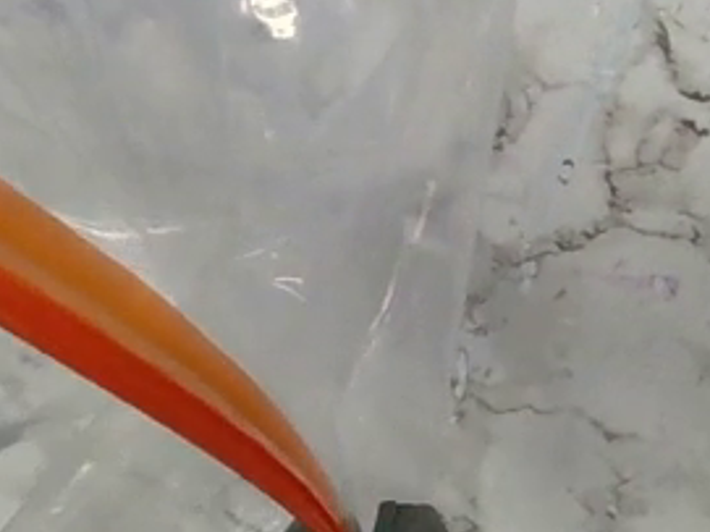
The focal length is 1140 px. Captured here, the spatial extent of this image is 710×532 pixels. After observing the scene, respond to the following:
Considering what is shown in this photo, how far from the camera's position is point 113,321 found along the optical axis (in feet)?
0.388

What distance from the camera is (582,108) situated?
26.9cm

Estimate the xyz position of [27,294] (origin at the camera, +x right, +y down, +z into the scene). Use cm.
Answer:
(-3.3, 0.3, 11.6)

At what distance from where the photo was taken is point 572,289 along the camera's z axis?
10.58 inches

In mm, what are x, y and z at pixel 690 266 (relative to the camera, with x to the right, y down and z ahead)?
(75, 0, 252)

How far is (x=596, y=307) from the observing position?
10.43 inches

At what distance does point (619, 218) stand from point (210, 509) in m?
0.153

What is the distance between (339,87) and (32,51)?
0.120 metres

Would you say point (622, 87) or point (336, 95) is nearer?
point (622, 87)

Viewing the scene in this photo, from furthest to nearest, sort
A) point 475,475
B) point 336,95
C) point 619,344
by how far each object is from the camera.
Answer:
1. point 336,95
2. point 475,475
3. point 619,344

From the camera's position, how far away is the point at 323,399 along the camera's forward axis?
305 millimetres

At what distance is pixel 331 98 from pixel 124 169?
0.077m

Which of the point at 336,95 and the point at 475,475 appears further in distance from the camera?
the point at 336,95

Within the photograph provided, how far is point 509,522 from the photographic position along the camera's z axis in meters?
0.276

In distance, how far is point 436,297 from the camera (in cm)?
29.1

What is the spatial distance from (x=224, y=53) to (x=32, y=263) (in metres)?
0.224

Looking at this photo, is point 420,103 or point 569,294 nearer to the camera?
point 569,294

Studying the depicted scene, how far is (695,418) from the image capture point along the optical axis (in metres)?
0.250

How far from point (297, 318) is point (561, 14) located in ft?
0.345

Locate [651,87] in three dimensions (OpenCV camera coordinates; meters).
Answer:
(0.067, -0.040, 0.259)

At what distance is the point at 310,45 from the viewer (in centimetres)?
31.5

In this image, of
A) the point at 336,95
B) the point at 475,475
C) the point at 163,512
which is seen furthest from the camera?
the point at 163,512

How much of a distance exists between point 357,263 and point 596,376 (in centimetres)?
7.3
